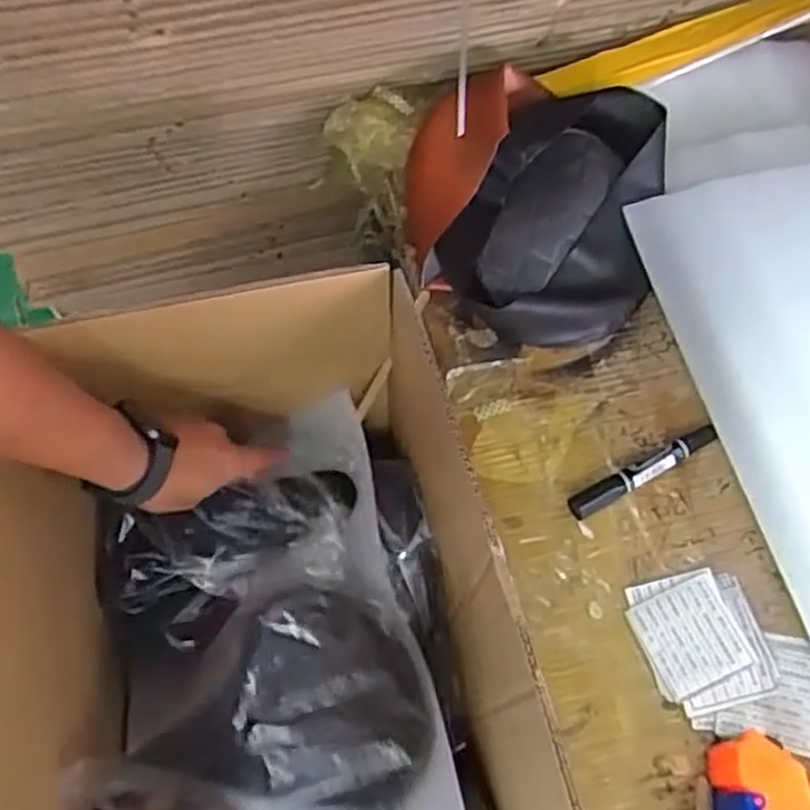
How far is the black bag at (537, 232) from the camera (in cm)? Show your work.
Edge pixels: (550, 98), (550, 347)
Actual size across the line of sight ≈ 22.4 cm
Size in pixels = 347 - 98 = 249 px
Focal length ≈ 810 px
Distance from the camera = focal length * actual size / size in pixels = 810 * 22.4 / 249 = 72.9 cm
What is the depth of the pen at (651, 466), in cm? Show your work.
Edge pixels: (569, 511), (716, 432)
Actual size across the line of sight ≈ 13.7 cm
Size in pixels = sqrt((716 - 569)^2 + (511 - 432)^2) = 167 px
Distance from the camera = focal length * actual size / size in pixels = 810 * 13.7 / 167 = 66.4 cm
